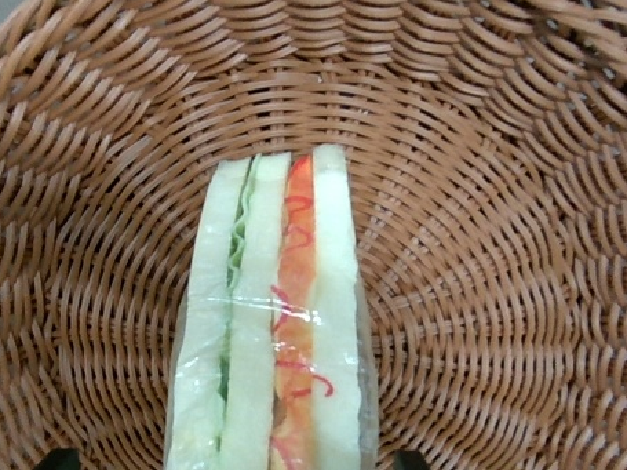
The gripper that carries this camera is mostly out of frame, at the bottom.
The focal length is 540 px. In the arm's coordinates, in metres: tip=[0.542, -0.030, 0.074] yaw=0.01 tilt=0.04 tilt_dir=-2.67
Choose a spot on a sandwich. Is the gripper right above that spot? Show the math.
Sandwich: pixel (270, 418)
Going straight down, the gripper lands at: (241, 459)
Error right in the picture ≈ 0.010 m
Error up in the picture ≈ 0.024 m
Picture right, in the arm's axes = (cos(yaw), sin(yaw)) = (cos(0.01), sin(0.01)) = (1.000, 0.010)
Picture up, in the arm's axes = (-sin(yaw), cos(yaw)) = (-0.010, 1.000)
Move = error right × picture right + error up × picture up = 0.010 × (1.000, 0.010) + 0.024 × (-0.010, 1.000) = (0.010, 0.024) m
Target = tip + move = (0.542, -0.030) + (0.010, 0.024) = (0.552, -0.006) m
Distance to move = √(0.010² + 0.024²) = 0.026 m
Lined up (within 0.02 m)? 0.026 ≥ 0.02, so no
